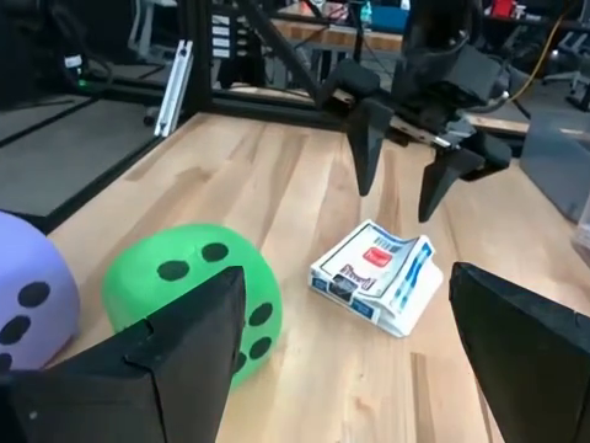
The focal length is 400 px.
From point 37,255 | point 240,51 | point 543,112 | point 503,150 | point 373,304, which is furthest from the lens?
point 240,51

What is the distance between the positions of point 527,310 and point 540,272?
35.2 centimetres

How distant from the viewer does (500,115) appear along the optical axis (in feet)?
2.319

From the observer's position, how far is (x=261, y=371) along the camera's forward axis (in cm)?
26.5

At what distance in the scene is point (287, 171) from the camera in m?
0.503

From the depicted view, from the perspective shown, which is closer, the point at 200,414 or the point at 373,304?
the point at 200,414

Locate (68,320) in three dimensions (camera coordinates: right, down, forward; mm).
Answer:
(-141, 62, 259)

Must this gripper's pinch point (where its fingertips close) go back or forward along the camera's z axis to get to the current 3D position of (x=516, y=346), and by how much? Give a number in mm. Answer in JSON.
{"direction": "back", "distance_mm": 33}

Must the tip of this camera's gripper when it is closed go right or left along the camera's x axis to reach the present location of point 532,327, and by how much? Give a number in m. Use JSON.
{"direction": "right", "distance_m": 0.026}

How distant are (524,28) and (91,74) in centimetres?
402.9

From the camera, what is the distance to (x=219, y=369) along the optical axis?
0.284 feet

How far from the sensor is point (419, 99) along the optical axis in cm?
34.2

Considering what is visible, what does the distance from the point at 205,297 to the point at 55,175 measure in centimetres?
240.3

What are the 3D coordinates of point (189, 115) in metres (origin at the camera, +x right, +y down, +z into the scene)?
(-0.162, -0.165, 0.636)

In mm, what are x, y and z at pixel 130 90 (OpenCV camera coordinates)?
(-268, -215, 674)

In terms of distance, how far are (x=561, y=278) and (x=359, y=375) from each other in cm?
23.3

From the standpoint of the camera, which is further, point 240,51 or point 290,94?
point 240,51

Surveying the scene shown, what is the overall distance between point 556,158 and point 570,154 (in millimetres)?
28

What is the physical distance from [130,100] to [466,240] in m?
0.565

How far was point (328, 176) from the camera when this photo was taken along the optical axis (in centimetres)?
50.2

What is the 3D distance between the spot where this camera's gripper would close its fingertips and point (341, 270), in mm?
217

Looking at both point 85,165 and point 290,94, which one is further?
point 85,165

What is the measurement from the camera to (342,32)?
4.787 feet

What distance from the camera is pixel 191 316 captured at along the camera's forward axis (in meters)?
0.077

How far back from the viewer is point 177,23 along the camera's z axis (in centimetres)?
58.8

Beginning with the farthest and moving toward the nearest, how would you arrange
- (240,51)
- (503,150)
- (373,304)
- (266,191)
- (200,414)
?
(240,51) → (266,191) → (503,150) → (373,304) → (200,414)

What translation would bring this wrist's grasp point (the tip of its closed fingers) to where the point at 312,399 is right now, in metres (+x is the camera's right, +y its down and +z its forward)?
(-0.005, 0.093, 0.142)
